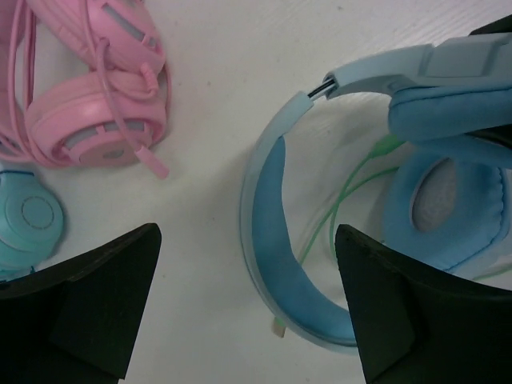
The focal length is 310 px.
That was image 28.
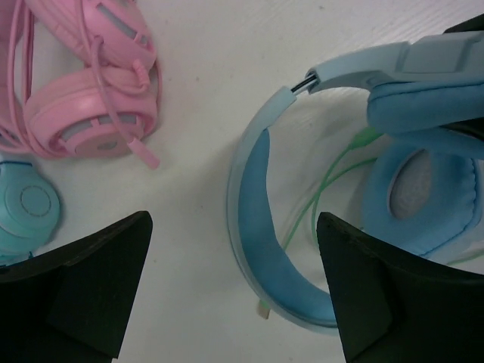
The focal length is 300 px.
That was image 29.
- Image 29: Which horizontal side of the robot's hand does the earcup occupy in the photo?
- left
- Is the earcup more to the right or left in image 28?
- left
